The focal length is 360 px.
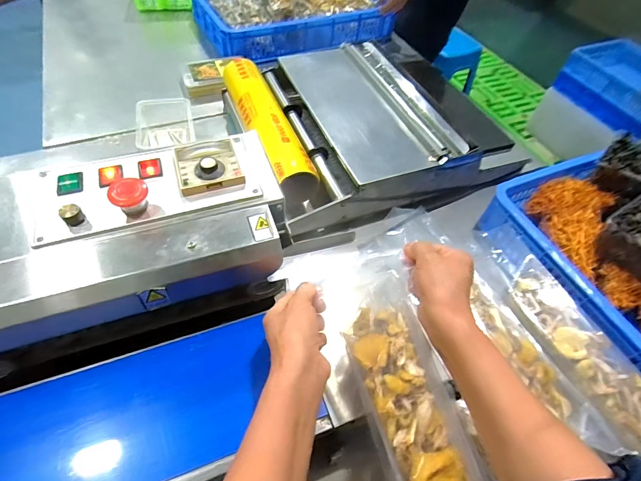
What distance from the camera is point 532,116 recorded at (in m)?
1.958

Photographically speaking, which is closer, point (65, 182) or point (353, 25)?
point (65, 182)

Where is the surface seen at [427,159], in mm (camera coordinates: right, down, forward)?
(207, -156, 700)

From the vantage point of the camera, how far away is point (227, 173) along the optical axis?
414 millimetres

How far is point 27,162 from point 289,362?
797 millimetres

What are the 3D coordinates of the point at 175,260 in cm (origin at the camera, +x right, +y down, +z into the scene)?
(-14.6, 2.0, 36.3)

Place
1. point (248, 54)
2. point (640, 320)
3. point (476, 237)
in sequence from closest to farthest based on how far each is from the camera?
point (640, 320) → point (476, 237) → point (248, 54)

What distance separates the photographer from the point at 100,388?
0.788 metres

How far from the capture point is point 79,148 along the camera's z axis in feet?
2.667

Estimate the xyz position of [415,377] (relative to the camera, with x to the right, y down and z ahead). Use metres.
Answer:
(0.087, 0.127, 0.335)

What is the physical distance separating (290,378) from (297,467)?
65 mm

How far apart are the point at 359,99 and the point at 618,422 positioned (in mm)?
728

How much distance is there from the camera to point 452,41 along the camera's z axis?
6.253 ft

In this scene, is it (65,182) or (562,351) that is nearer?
(65,182)

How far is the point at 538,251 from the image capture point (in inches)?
24.77

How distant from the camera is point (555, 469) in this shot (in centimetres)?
27.2

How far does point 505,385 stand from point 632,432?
1.107 feet

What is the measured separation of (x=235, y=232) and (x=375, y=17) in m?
1.071

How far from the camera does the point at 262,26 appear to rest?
103.4cm

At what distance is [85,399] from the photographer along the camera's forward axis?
762 mm

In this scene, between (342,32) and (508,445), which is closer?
(508,445)

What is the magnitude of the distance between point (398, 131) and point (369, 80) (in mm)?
186

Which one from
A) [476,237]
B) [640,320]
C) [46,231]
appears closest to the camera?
[46,231]
